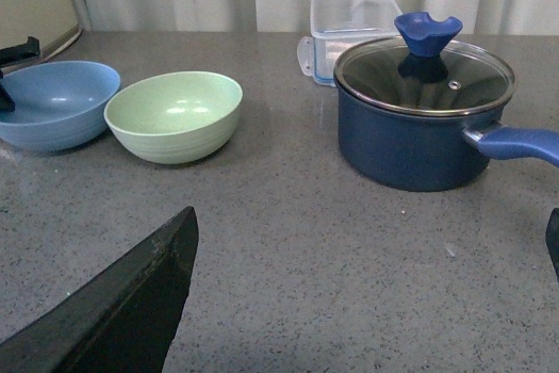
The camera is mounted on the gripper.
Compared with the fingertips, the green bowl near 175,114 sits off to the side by 19 centimetres left.
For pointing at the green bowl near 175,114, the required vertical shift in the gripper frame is down.
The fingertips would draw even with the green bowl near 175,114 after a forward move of 35 centimetres.
